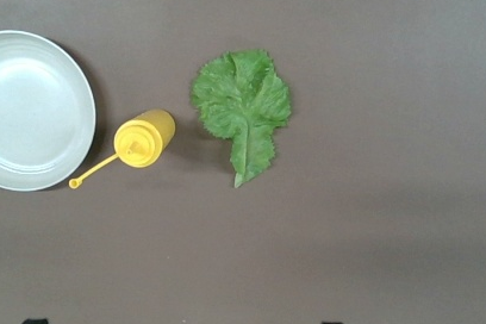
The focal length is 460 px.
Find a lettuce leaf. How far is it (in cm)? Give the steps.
Pixel: (238, 97)
Edge pixels: (220, 57), (272, 157)
Size in pixels = √((272 - 220)² + (157 - 57)²) = 113 px
Physical size ≈ 14.0 cm
Depth = focal length · physical size / size in pixels = 460 · 14.0 / 113 = 57.0 cm
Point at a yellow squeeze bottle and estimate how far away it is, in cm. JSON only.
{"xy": [143, 136], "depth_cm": 43.6}
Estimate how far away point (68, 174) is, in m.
0.58
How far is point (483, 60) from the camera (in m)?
0.56
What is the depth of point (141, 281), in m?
0.63
